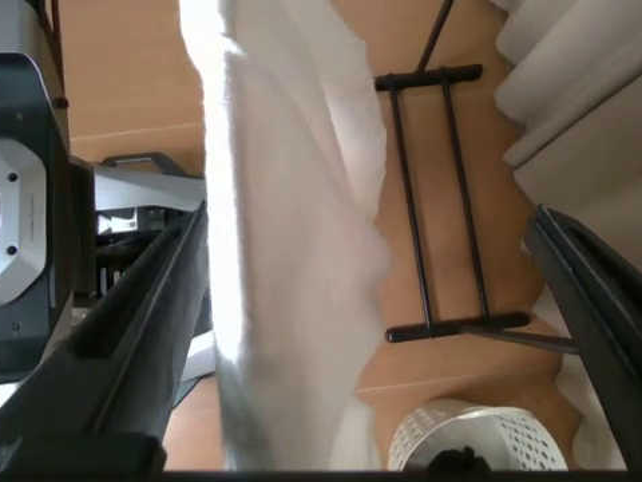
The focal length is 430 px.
the surface at (447, 435) vs the surface at (39, 204), which is further away

the surface at (447, 435)

In the actual world, the surface at (145, 81) is how far from the surface at (550, 129) in m?

1.15 meters

What is the true 3D distance from the surface at (39, 204) to the surface at (99, 145) in m?

1.02 meters

What is the depth value of the surface at (145, 81) in m?

1.31 meters

